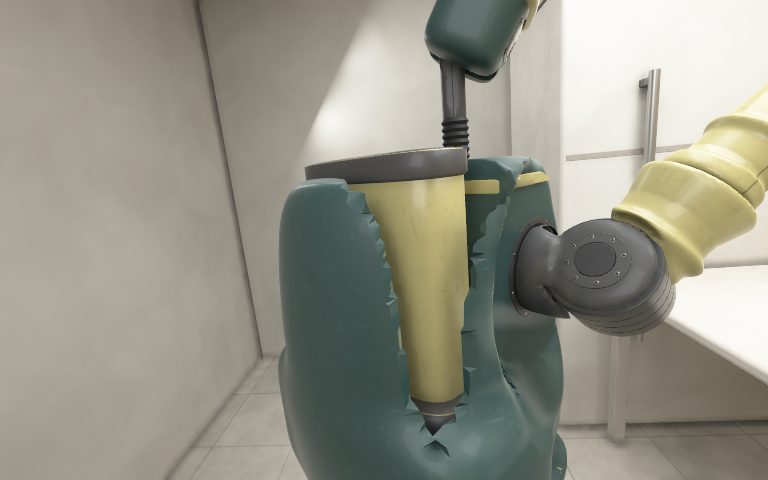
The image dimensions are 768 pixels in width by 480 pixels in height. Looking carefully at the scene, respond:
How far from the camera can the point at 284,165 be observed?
2.185 m

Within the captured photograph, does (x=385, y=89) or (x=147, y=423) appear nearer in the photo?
(x=147, y=423)

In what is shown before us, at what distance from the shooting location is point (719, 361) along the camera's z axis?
147.7 centimetres

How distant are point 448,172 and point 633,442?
5.814 feet

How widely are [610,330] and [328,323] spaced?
36.0 centimetres

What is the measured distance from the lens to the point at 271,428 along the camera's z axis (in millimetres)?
1766

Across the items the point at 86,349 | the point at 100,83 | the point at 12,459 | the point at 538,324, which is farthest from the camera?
the point at 100,83

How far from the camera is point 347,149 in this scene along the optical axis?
213.6cm

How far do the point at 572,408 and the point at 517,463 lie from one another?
1510 mm

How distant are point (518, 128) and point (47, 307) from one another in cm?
209.8

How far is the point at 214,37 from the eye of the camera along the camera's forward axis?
2.055 m

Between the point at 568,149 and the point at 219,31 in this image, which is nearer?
the point at 568,149

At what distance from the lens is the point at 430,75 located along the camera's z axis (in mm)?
2013

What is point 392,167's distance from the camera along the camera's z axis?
0.363 meters

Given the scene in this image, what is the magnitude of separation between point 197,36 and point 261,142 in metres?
0.680

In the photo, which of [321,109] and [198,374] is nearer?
[198,374]

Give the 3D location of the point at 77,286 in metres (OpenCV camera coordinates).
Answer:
(-1.065, 0.162, 1.194)

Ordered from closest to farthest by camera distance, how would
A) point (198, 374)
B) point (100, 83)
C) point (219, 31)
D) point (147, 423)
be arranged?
point (100, 83) < point (147, 423) < point (198, 374) < point (219, 31)

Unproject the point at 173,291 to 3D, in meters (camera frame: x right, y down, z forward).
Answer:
(-1.016, 0.249, 1.660)

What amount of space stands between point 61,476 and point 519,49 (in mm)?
2498

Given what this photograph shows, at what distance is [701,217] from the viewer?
383mm

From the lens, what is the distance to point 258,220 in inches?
89.53

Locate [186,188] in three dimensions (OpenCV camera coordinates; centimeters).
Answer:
(-104.2, -27.2, 181.4)
